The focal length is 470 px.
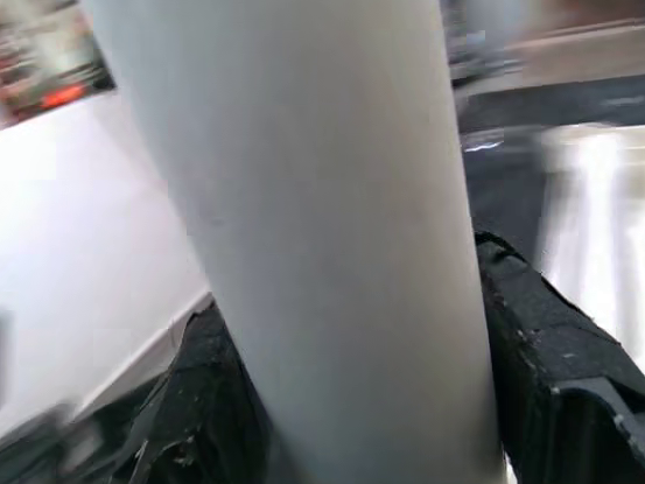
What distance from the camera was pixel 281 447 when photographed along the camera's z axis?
0.069 m

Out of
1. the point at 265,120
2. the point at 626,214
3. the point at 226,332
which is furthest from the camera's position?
the point at 626,214

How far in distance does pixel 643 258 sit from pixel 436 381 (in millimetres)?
309

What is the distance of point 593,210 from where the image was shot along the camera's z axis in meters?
0.366

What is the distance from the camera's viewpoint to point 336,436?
0.064 meters

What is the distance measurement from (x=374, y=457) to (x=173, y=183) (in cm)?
4.4

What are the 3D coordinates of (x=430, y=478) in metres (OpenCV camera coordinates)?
(0.015, 0.032, 0.066)

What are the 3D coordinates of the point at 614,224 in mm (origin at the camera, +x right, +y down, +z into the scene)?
(207, -12, 339)

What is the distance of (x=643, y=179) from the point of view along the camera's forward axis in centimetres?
38.1

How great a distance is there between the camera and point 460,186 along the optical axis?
0.198 ft

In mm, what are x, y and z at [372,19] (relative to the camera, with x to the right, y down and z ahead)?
(6, -25, 52)

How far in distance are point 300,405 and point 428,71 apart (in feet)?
0.147

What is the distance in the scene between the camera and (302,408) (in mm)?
63

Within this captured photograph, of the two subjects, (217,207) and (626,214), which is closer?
(217,207)

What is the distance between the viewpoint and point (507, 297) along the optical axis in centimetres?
6.9

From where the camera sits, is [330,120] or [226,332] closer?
[330,120]

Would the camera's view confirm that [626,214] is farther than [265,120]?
Yes

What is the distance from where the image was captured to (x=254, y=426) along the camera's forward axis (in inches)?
2.76

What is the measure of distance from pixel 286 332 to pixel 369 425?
1.7cm

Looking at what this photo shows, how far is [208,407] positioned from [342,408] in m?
0.017

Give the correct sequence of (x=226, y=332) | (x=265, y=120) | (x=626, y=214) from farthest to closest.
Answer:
(x=626, y=214), (x=226, y=332), (x=265, y=120)

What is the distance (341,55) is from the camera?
0.051m

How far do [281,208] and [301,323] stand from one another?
1.4 cm
